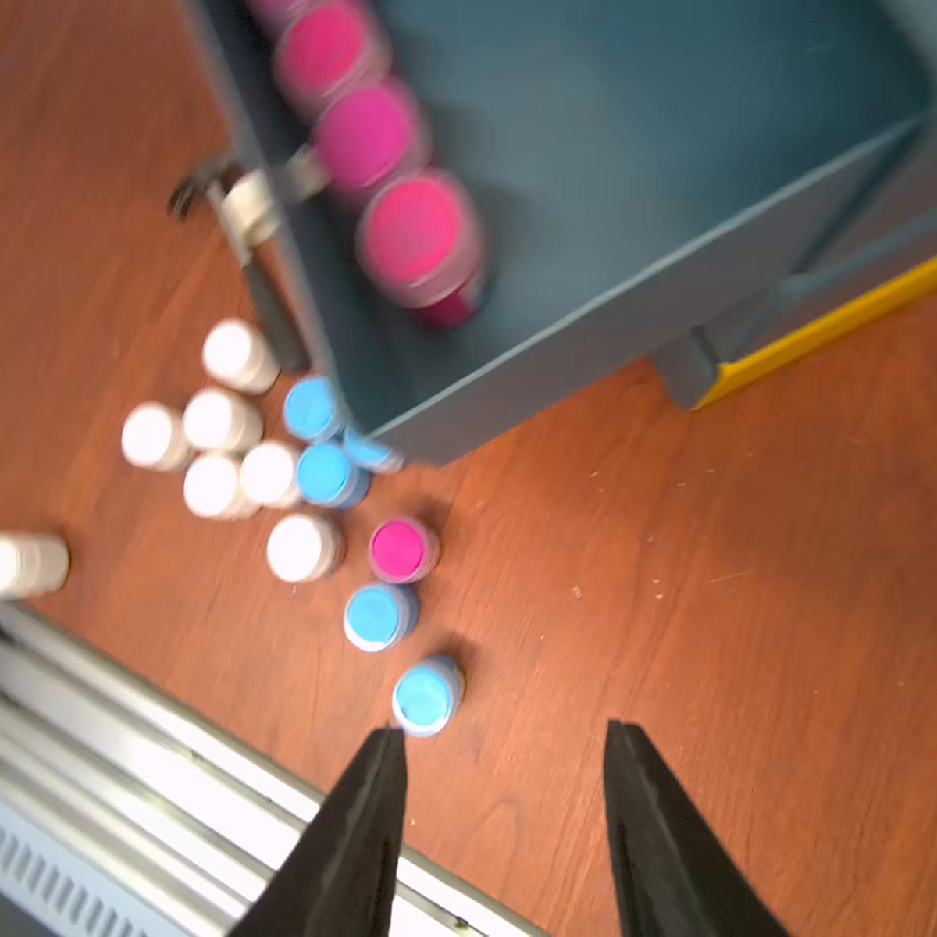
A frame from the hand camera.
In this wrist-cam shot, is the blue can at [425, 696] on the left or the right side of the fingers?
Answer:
left
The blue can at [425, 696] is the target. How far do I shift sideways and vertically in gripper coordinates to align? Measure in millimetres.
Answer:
left 47 / down 135
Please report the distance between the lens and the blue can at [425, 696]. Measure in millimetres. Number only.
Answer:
273
